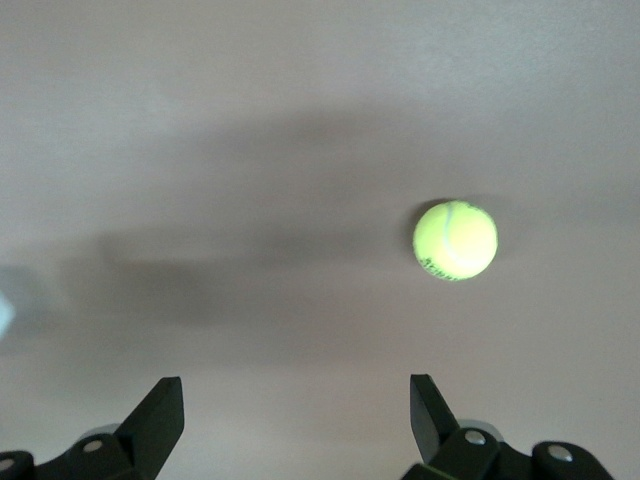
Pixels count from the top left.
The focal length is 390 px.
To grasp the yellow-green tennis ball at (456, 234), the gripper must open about 6.6 cm.
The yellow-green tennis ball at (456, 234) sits 30.5 cm from the camera.
